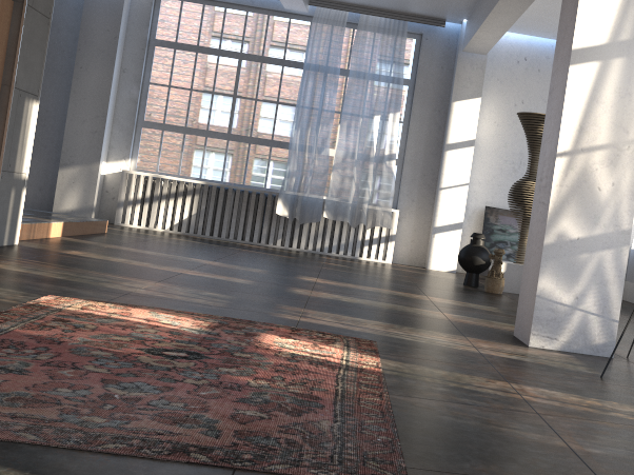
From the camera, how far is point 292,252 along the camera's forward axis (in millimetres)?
14056

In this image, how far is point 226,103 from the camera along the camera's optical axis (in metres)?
15.0

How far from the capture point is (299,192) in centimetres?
1439

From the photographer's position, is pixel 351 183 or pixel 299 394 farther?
pixel 351 183

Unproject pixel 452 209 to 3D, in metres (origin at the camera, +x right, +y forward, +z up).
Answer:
(2.14, 14.63, 0.45)

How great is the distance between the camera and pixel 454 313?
7.80 meters

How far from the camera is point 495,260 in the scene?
36.3 ft

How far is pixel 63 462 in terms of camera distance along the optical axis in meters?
2.42

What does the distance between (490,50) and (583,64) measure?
8072 millimetres

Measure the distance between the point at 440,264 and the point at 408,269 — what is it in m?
1.00

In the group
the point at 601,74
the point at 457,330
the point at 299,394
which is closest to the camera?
the point at 299,394

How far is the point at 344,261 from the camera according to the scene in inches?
530

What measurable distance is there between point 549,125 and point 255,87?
9.08m

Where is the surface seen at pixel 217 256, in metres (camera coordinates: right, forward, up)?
(-1.12, 10.83, -0.21)

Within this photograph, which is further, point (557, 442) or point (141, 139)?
point (141, 139)

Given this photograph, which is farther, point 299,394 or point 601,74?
point 601,74

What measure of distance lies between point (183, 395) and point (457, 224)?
1165 centimetres

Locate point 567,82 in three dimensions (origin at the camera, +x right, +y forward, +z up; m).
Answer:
(1.67, 6.08, 1.04)

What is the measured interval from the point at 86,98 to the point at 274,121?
112 inches

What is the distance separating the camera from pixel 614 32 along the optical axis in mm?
6060

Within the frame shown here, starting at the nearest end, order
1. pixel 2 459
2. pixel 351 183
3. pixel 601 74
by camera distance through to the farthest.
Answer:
pixel 2 459
pixel 601 74
pixel 351 183

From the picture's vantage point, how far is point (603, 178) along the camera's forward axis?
6.09 m

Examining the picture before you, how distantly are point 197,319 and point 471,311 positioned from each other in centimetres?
366
